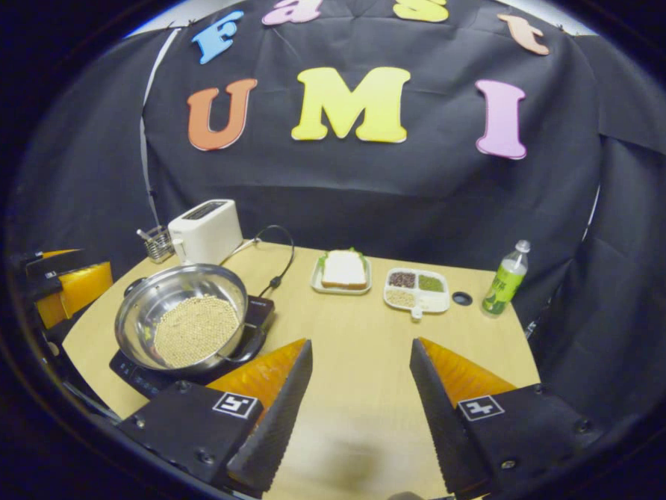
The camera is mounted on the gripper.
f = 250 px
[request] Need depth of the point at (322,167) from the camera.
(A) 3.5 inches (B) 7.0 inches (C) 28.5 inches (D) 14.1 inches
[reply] (C)
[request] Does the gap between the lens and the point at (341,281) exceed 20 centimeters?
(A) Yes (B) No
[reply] (A)
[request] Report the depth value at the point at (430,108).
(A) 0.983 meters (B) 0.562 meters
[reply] (B)
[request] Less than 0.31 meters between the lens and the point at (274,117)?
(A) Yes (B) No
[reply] (B)
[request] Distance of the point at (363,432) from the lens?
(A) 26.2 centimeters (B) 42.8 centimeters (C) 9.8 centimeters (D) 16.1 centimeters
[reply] (A)
